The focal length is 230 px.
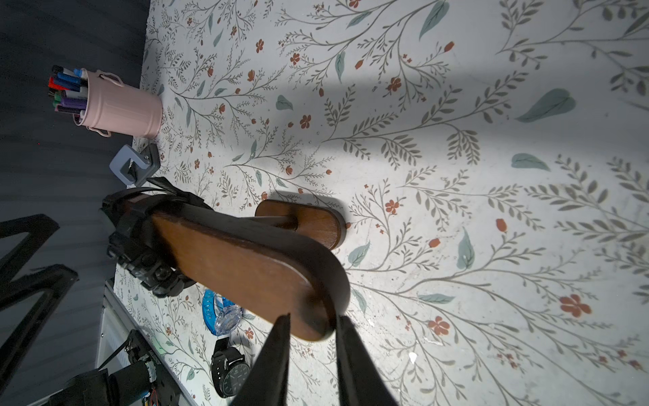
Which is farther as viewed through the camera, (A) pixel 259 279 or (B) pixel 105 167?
(B) pixel 105 167

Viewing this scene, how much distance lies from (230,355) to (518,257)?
35.6 centimetres

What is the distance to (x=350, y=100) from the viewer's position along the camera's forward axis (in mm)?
253

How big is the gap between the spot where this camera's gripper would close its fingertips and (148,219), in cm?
13.4

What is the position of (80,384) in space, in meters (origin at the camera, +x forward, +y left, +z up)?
(0.386, 0.399, -0.295)

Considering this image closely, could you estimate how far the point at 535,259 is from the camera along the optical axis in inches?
6.75

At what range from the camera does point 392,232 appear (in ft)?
0.74

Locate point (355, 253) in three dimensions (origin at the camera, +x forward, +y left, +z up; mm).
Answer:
(247, -45, -55)

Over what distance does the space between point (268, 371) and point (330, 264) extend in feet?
0.14

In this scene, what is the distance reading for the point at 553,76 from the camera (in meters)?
0.17

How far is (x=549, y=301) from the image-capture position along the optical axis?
16.7 centimetres

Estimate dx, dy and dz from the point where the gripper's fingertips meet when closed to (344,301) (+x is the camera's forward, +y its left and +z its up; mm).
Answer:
(2, -12, 10)

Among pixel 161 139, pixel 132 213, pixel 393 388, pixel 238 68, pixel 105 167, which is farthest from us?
pixel 105 167

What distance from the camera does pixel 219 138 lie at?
1.219ft

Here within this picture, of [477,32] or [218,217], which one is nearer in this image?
[218,217]

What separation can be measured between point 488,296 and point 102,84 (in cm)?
61.2

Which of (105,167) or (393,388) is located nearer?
(393,388)

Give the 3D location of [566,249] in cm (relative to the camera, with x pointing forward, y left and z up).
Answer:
(16.3, -18.1, -3.4)

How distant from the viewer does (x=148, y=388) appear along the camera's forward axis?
0.45m

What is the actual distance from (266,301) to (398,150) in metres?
0.18

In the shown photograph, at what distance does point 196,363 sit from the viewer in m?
0.40

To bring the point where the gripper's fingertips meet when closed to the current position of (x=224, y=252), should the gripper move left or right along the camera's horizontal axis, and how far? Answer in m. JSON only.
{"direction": "left", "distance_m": 0.047}

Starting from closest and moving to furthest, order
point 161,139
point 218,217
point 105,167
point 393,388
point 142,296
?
point 218,217 → point 393,388 → point 161,139 → point 142,296 → point 105,167

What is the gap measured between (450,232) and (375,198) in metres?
0.07

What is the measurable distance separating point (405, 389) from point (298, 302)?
0.20m

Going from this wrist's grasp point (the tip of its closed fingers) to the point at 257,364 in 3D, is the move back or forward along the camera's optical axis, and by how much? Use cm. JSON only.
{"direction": "back", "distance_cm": 2.8}

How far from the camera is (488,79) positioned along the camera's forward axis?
0.19m
